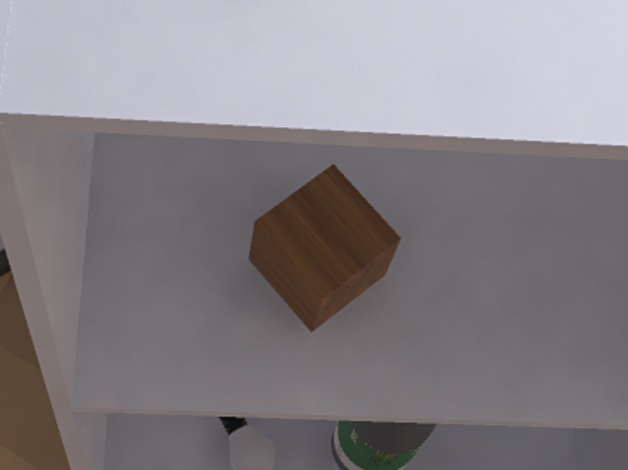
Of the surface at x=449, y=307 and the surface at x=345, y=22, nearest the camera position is the surface at x=345, y=22.
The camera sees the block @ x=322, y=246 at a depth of 0.50 m.
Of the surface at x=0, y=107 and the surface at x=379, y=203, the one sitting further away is the surface at x=379, y=203.
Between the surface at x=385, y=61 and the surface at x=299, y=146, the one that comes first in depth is the surface at x=385, y=61.
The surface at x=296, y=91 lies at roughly 0.29 m from the camera.
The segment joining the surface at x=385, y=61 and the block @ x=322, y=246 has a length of 0.21 m.
